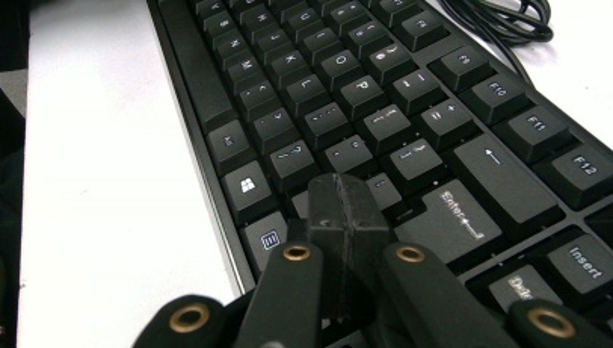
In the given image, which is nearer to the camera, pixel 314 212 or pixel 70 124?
pixel 314 212

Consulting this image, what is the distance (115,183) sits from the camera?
155 millimetres

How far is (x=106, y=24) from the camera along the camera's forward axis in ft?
0.751

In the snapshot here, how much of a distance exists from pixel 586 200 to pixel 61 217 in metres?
0.206

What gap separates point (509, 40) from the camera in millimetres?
157

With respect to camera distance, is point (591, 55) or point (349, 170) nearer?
point (349, 170)

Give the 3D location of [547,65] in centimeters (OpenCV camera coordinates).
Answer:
(11.0, -4.9, 15.0)

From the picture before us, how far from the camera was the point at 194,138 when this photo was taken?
145 millimetres

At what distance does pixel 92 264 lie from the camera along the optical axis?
0.135 m

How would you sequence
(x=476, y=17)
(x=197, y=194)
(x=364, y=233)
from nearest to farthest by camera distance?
(x=364, y=233) < (x=197, y=194) < (x=476, y=17)

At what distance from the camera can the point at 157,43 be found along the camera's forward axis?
0.206 meters

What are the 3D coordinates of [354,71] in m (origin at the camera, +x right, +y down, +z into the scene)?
(0.020, -0.044, 0.142)

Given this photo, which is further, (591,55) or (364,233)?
(591,55)

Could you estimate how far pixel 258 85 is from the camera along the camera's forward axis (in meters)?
0.148

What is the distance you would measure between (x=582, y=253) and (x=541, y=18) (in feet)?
0.388

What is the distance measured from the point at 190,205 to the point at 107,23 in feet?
0.571

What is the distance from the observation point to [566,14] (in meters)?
0.165

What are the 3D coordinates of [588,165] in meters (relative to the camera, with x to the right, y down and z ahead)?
(0.087, -0.003, 0.102)

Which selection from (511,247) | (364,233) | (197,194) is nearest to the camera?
(364,233)

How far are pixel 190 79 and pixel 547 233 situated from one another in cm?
15.7

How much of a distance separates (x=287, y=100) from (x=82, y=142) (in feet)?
0.385

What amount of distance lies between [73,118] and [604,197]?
242mm

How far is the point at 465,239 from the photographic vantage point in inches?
3.90
